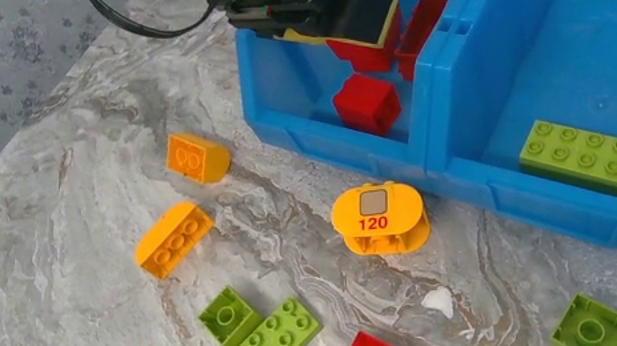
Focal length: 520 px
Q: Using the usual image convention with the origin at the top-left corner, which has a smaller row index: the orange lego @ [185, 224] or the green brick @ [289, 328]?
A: the orange lego
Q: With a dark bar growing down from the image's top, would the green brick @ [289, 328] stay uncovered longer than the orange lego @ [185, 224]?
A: yes
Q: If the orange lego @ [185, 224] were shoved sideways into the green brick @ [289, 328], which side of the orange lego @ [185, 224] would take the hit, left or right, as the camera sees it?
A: right
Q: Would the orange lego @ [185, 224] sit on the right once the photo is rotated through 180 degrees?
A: yes
